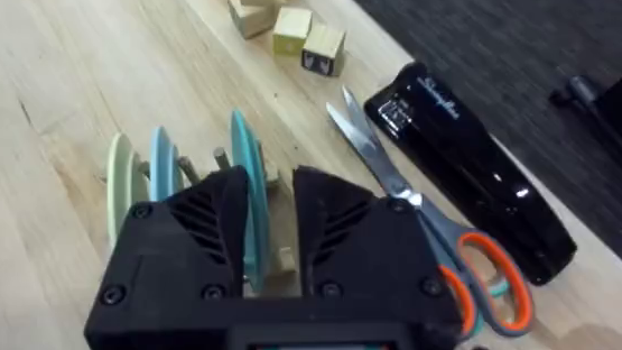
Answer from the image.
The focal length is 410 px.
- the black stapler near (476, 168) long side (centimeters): 17.0
